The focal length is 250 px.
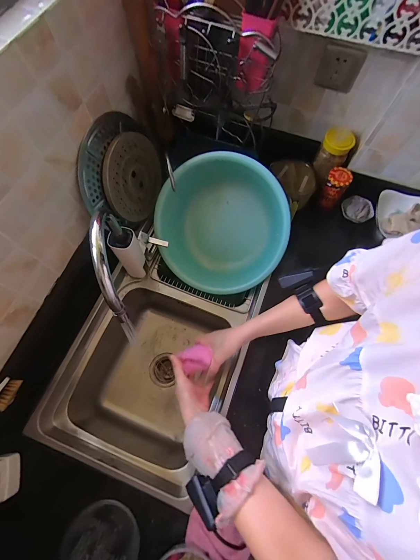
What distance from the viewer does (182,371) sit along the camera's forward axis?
0.534 meters

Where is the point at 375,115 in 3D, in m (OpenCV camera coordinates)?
(0.418, -0.415, 0.643)

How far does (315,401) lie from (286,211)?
1.603 feet

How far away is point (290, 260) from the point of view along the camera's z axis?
1107 mm

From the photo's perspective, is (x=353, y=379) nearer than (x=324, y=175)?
Yes

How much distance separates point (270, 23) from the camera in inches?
18.05

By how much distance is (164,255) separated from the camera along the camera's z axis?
0.768 m

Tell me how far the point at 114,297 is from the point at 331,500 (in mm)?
391

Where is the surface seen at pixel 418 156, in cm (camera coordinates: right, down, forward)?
(53.2, -31.5, 64.8)

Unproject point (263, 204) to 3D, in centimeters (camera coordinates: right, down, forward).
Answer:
(15.0, -21.1, 70.7)

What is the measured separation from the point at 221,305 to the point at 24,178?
0.528 metres

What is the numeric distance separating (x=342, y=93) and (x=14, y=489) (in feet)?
4.014

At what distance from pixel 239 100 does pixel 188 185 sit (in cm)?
23.9

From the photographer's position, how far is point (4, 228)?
0.435 metres

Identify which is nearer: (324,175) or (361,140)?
(361,140)

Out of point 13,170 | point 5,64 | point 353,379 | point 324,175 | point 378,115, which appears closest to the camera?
point 353,379

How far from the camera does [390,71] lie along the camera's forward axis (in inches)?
20.14

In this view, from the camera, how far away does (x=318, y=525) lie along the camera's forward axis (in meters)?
0.317

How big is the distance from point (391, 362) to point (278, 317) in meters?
0.264

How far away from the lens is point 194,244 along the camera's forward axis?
79.3 cm

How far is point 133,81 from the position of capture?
61.8cm

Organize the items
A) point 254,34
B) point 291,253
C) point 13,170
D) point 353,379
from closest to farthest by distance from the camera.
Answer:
1. point 353,379
2. point 13,170
3. point 254,34
4. point 291,253

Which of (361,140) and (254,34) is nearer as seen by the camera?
(254,34)
